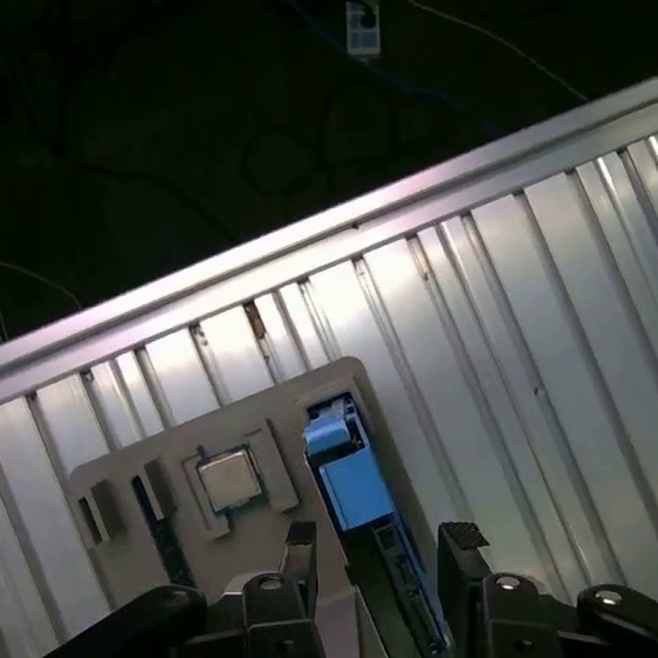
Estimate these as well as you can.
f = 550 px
width of the small silver chip at pixel (228, 476) in scene	3.3 cm
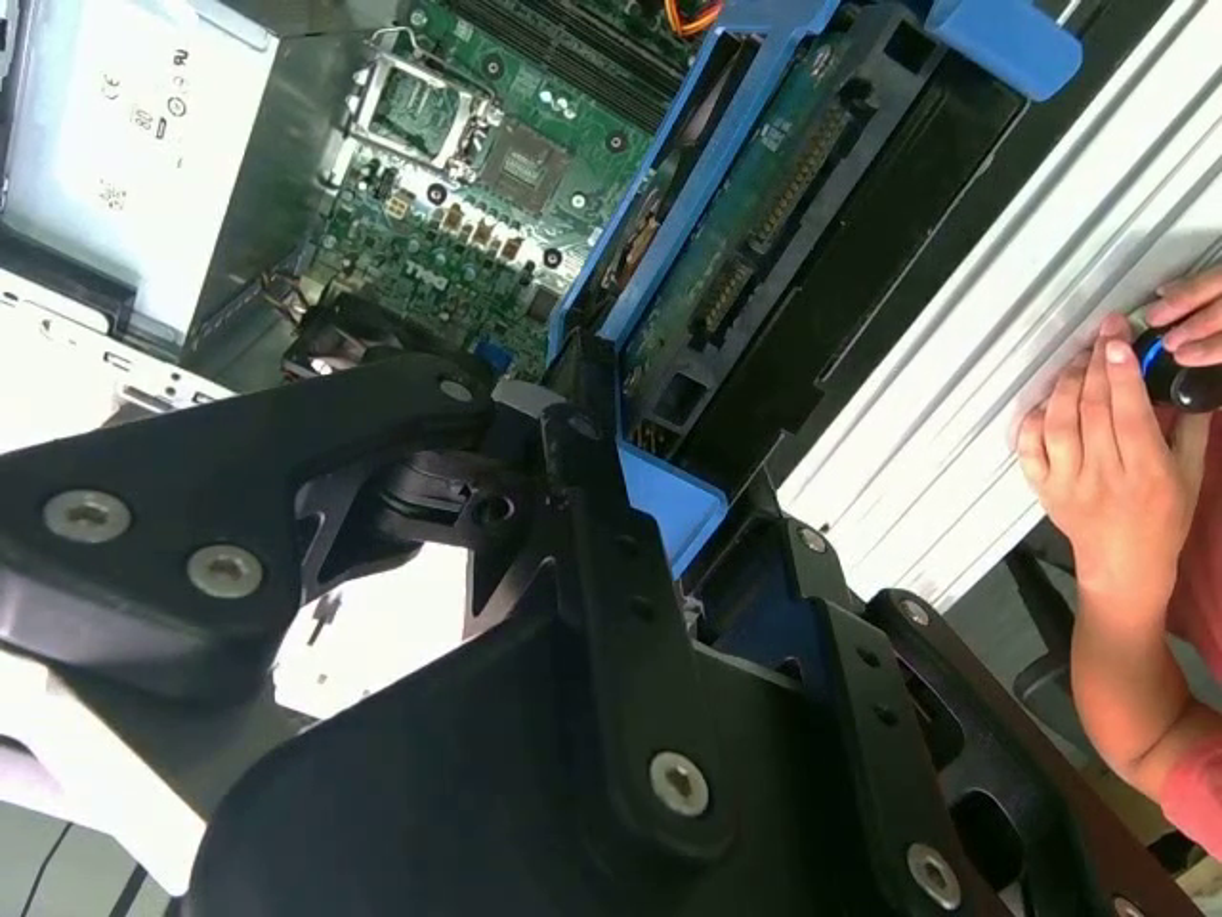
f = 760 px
width of the processor chip at pixel (524, 170) in scene	4.1 cm
